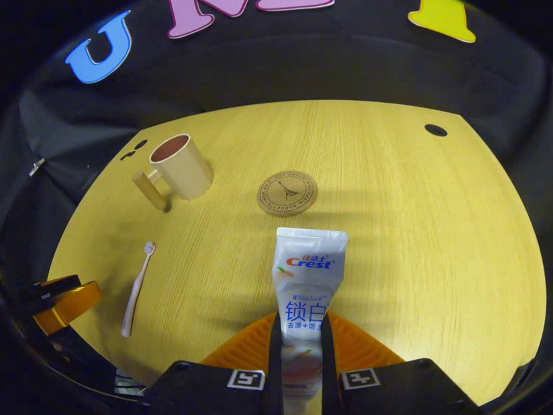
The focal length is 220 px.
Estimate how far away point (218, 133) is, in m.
0.476
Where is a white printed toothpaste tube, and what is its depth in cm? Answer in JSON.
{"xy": [308, 267], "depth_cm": 12.8}
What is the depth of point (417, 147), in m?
0.358
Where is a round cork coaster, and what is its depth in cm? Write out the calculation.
Pixel: (287, 193)
Edges: (258, 193), (317, 193)
Size in the image = 317 - 258 = 59 px
Actual size ~ 9.3 cm
Depth = focal length * actual size / size in the image = 220 * 9.3 / 59 = 34.7 cm
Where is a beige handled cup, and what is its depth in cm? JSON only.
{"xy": [177, 161], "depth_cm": 28.5}
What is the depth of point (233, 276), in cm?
26.3
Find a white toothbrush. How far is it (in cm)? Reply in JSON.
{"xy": [150, 245], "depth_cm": 29.7}
